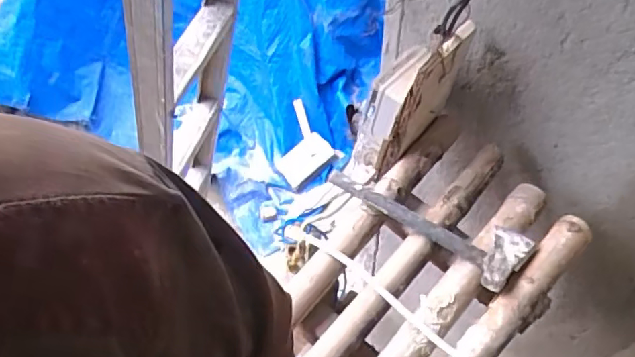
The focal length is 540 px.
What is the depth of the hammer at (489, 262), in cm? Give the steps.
Edge pixels: (334, 172), (504, 287)
True size parallel to the image plane ≈ 29.0 cm
Apparent size = √((504 − 334)² + (287 − 172)²) = 205 px
Depth = focal length × true size ÷ apparent size = 540 × 29.0 ÷ 205 = 76.4 cm
